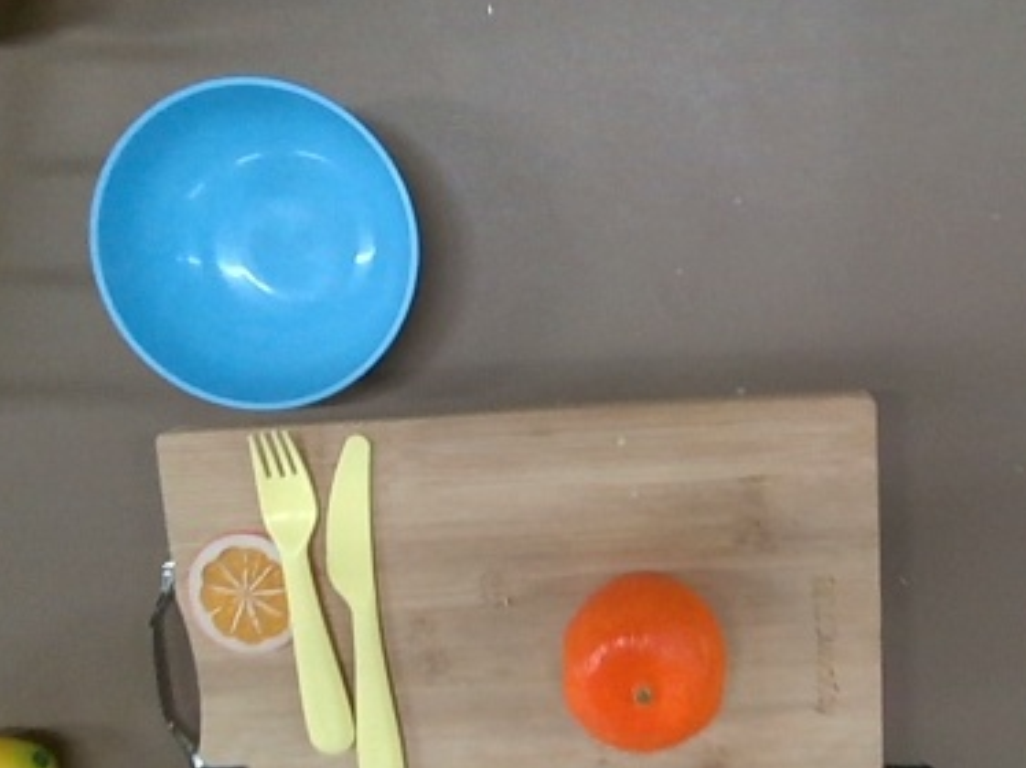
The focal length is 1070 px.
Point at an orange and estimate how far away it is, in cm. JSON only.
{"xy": [646, 656], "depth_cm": 44.2}
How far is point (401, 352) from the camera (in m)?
0.493
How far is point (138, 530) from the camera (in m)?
0.508
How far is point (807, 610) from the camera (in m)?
0.495
